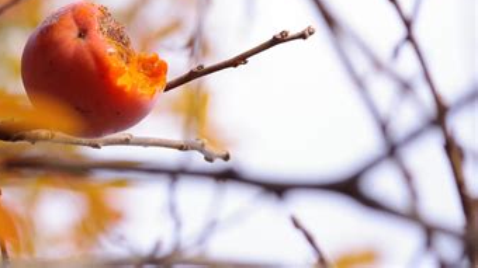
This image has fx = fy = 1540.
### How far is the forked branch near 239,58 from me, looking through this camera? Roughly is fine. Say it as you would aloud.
Seventy-four centimetres

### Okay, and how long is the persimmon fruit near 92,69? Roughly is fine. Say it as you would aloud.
Seven centimetres

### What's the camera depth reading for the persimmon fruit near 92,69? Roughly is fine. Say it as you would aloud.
Seventy-seven centimetres

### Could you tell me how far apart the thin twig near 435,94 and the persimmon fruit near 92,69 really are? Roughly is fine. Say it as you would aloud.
Seventeen centimetres

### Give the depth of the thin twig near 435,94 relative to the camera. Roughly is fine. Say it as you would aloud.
Seventy-one centimetres

